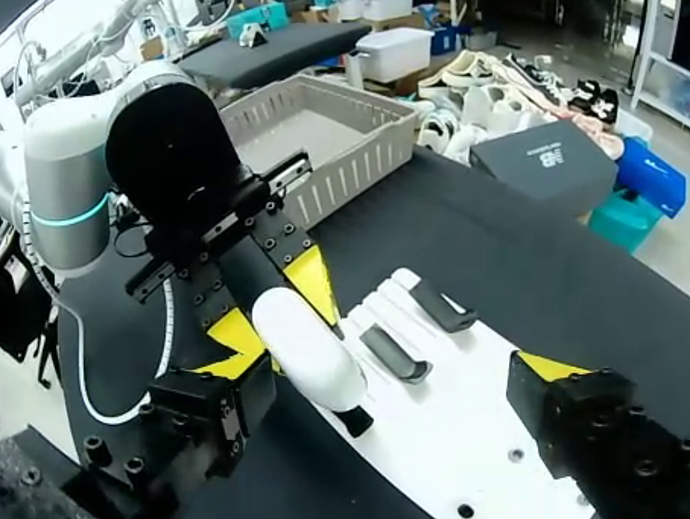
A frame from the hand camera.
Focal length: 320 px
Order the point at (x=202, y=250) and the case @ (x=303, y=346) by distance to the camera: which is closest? the case @ (x=303, y=346)
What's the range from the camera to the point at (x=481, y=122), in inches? 31.2 in
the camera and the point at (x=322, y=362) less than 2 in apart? no
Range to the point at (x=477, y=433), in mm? 215 mm
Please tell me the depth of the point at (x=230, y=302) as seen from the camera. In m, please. 0.146 m
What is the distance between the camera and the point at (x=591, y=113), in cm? 76.3 cm
